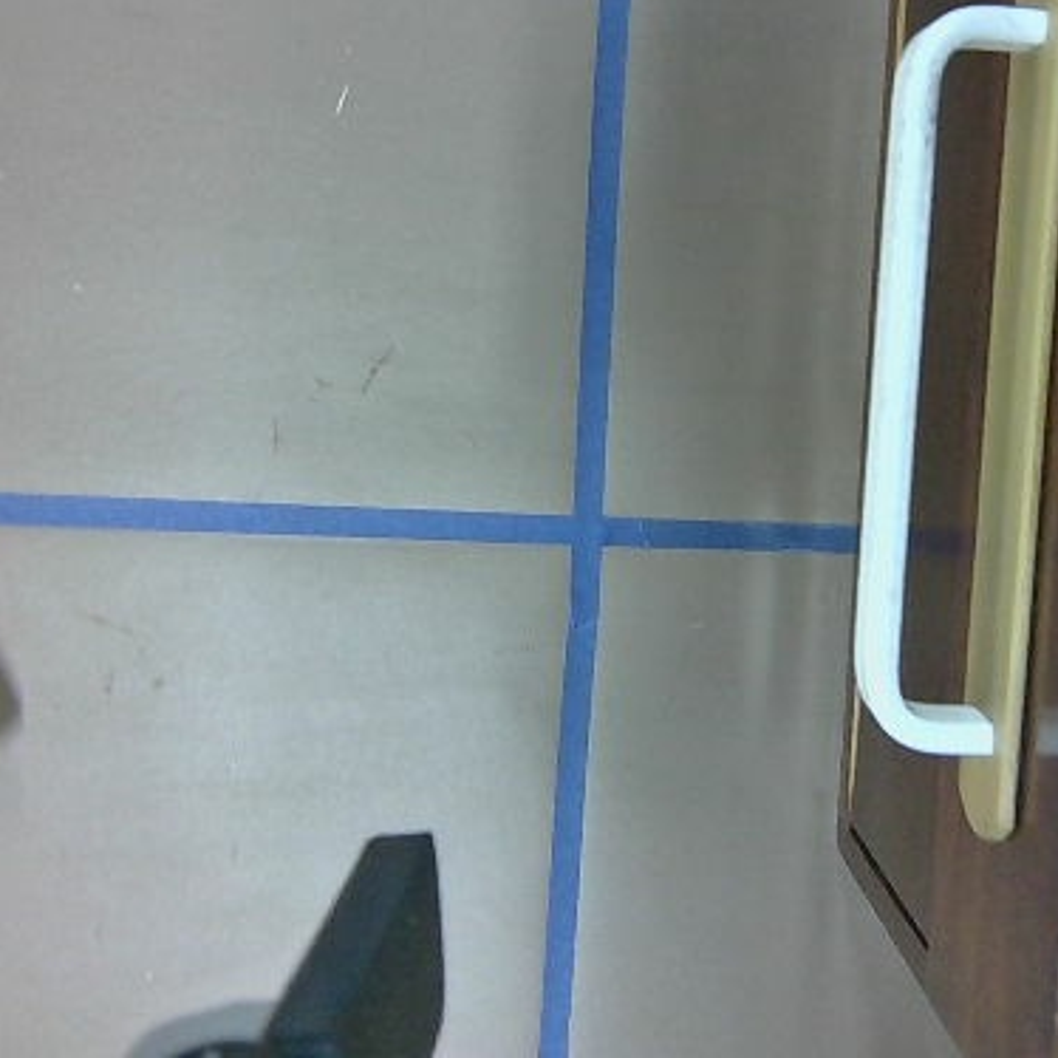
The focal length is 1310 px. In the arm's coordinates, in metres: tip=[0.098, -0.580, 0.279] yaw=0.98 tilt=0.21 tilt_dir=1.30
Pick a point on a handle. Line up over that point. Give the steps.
Handle: at (943, 731)
Going straight down, the gripper lands at: (606, 518)
Gap right in the image ≈ 0.061 m
Gap up in the image ≈ -0.029 m
Image right, in the arm's axes = (cos(yaw), sin(yaw)) = (cos(0.98), sin(0.98)) = (0.557, 0.830)
Image up, in the arm's axes = (-sin(yaw), cos(yaw)) = (-0.830, 0.557)
Move = gap right × image right + gap up × image up = 0.061 × (0.557, 0.830) + (-0.029) × (-0.830, 0.557) = (0.058, 0.034) m
Target = tip + move = (0.098, -0.580) + (0.058, 0.034) = (0.156, -0.546) m
Length of the move = √(0.058² + 0.034²) = 0.067 m
Lined up already (within 0.02 m)? 0.067 ≥ 0.02, so no
